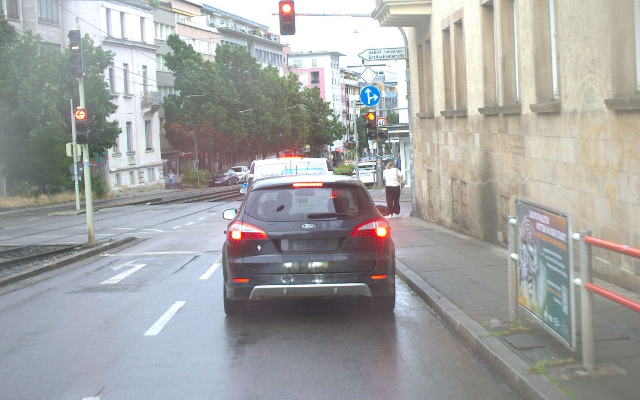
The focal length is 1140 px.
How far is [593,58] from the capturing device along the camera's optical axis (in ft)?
42.6

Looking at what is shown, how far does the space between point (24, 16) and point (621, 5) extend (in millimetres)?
66359

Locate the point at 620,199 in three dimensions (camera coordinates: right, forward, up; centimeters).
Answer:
(317, 1197, -4)

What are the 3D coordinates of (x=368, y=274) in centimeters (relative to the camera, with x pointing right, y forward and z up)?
(49, 1120, -76)

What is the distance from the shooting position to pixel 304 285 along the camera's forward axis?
1110cm

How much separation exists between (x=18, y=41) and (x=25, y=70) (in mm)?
3661

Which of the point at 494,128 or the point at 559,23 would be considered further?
the point at 494,128

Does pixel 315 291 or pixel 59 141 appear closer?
pixel 315 291

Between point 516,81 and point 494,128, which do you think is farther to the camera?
point 494,128

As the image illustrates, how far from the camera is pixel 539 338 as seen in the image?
8.84m

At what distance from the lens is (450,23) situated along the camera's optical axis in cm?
2537

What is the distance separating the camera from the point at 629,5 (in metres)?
11.5

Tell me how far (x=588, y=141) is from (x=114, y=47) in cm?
6244

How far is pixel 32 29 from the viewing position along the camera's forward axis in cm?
6120

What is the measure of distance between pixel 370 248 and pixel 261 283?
1120 millimetres

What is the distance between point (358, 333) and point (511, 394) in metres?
3.60

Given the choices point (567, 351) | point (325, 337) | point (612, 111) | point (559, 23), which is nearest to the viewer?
point (567, 351)

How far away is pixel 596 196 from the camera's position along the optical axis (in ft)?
42.8

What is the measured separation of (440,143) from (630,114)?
54.5ft

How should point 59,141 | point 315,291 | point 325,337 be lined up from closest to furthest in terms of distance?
point 325,337, point 315,291, point 59,141

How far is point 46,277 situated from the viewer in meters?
17.3

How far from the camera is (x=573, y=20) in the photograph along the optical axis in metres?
13.7

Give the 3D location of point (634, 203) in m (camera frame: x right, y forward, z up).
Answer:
(3.20, 11.53, -0.08)
